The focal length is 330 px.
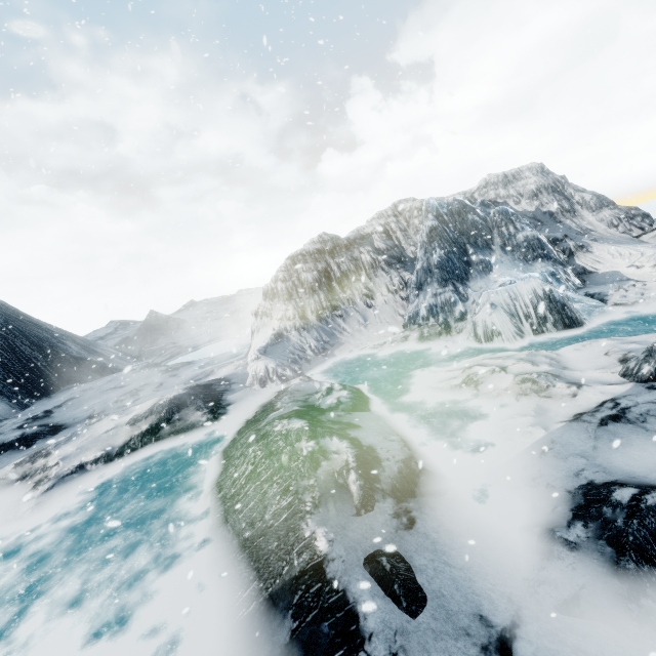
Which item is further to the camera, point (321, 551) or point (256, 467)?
point (256, 467)

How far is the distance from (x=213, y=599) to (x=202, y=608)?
0.17 m

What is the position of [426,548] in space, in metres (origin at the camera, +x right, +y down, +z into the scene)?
(1.25, 2.79, 4.14)

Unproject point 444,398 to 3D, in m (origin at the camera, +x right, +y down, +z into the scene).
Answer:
(2.83, 1.71, 7.98)

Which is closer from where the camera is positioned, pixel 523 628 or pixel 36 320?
pixel 523 628

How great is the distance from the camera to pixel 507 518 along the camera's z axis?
4547mm

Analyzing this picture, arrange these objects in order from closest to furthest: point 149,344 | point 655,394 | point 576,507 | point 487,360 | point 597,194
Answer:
point 576,507, point 655,394, point 487,360, point 597,194, point 149,344

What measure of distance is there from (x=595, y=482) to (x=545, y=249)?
12027mm

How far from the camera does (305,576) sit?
4156 millimetres

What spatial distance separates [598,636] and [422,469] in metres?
2.73

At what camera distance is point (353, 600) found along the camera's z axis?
371 centimetres

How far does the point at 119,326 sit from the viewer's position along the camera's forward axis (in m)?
58.1

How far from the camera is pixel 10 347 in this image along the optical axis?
74.4 feet

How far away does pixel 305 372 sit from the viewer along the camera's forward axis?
12.5m

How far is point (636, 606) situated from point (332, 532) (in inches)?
128

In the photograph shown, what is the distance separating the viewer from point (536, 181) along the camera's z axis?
1745cm

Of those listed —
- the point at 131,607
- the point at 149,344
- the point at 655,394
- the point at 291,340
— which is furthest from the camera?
the point at 149,344

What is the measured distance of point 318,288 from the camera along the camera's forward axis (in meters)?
16.1

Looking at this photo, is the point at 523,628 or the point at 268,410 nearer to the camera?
the point at 523,628

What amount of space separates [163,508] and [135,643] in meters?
2.94

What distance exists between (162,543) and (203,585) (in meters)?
1.77

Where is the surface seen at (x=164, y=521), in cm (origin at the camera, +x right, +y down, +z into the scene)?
(-336, 397, 675)

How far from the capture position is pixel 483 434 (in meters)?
6.29
